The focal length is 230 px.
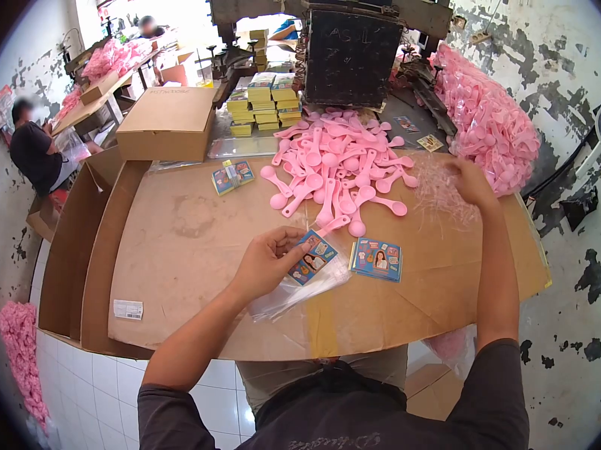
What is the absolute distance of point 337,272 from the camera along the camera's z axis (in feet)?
1.362

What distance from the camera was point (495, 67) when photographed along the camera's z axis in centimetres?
71.8

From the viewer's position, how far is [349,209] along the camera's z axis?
0.458 meters

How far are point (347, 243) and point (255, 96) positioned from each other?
0.428 m

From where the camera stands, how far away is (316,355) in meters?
0.344

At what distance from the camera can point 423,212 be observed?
47.5 cm

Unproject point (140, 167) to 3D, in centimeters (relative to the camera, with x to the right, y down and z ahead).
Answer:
(-48.1, -16.9, 55.6)

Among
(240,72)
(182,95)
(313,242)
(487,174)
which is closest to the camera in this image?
(313,242)

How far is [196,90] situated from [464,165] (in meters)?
0.739

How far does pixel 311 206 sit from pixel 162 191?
381 millimetres

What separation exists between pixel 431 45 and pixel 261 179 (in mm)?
753

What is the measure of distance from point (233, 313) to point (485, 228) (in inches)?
18.35

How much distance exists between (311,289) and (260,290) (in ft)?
0.356

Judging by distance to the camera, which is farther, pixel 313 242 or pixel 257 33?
pixel 257 33

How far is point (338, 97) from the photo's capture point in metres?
0.500

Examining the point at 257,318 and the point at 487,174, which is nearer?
the point at 257,318

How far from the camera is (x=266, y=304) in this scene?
1.309 feet

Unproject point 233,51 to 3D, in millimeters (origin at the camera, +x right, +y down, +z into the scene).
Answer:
(-230, -572, 583)

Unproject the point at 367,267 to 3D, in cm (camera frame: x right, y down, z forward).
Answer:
(12.3, 7.9, 41.4)

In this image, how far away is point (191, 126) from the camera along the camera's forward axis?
484mm

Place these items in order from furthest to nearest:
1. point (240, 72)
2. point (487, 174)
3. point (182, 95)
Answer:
1. point (240, 72)
2. point (182, 95)
3. point (487, 174)

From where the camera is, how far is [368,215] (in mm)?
469
